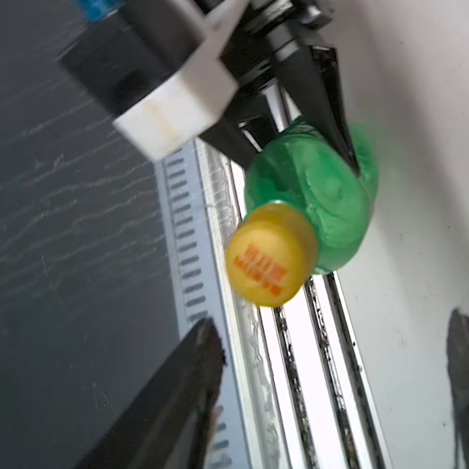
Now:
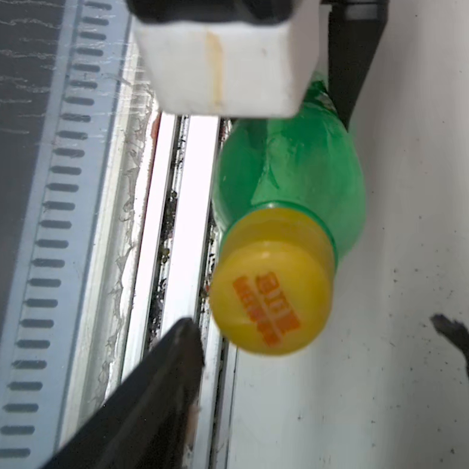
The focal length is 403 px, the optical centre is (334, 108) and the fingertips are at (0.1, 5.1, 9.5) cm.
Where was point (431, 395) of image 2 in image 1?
out of view
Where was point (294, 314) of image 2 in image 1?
[278, 265]
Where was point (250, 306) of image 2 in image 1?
[251, 273]
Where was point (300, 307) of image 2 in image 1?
[280, 259]
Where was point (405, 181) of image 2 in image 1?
[451, 178]
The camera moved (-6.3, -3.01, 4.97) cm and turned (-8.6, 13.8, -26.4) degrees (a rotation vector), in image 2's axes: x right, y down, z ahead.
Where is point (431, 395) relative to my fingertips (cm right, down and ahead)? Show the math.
Match in image 1: out of view, so can't triangulate
Estimated depth ≈ 29.8 cm
Right of the camera ≈ 7.2 cm
Down from the camera ≈ 19.8 cm
Offset = (right, down, depth) − fingertips = (7.2, 19.8, 29.8) − (0.1, 5.1, 9.5) = (7.1, 14.7, 20.3) cm
Between the fingers? no
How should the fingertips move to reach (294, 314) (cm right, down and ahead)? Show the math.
Match in image 1: (278, 265)
Lens distortion: small
With the camera's turn undone = (278, 265) rotated by (8.6, -13.8, 26.4) degrees = (126, 146)
Shift in x = 126 − 294 = -168 px
Pixels from centre = 126 − 334 = -208 px
Depth = (focal length × move right − pixels from centre × move ahead) ÷ shift = (403 × (-6.3) − (-208) × 4.97) ÷ (-168) = (-2538.9 − (-1033.76)) ÷ (-168) = -1505.14 ÷ (-168) = 9.0 cm
Right of the camera ≈ -0.9 cm
Down from the camera ≈ 4.3 cm
Offset = (right, down, depth) − fingertips = (-0.9, 4.3, 9.0) − (0.1, 5.1, 9.5) = (-1.0, -0.8, -0.5) cm
Between the fingers? yes
